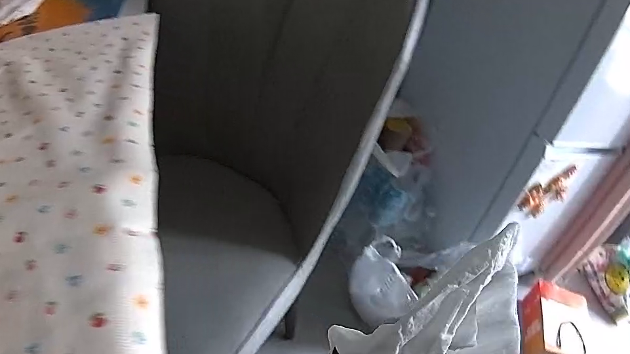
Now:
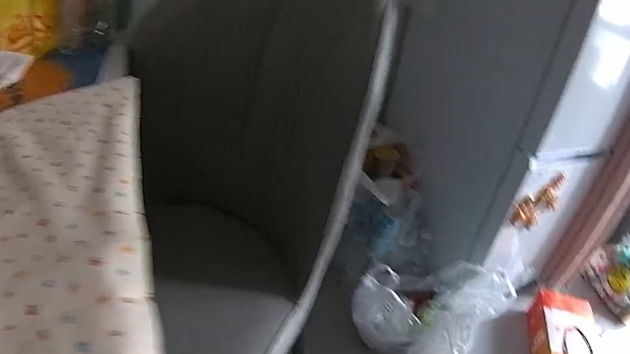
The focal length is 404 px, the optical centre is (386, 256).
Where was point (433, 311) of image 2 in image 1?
[431, 289]
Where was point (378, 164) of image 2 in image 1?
[389, 136]
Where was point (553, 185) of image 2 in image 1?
[565, 175]
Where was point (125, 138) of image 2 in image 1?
[142, 71]
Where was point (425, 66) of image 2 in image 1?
[447, 43]
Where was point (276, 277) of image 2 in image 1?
[280, 237]
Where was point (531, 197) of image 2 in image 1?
[542, 185]
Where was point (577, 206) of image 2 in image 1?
[583, 200]
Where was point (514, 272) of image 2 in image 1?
[514, 259]
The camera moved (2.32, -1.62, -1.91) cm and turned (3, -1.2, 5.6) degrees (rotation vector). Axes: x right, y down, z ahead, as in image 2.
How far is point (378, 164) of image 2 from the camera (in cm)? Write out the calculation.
Match in image 1: (389, 136)
Lens distortion: small
Without the rotation = (389, 136) rotated by (-3, 1.2, -5.6) degrees = (387, 159)
Shift in x = 387 - 378 = 9 px, too small to triangulate
Estimated depth ≈ 111.2 cm
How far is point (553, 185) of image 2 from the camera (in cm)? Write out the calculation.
Match in image 1: (565, 175)
Lens distortion: too large to triangulate
Estimated depth ≈ 95.1 cm
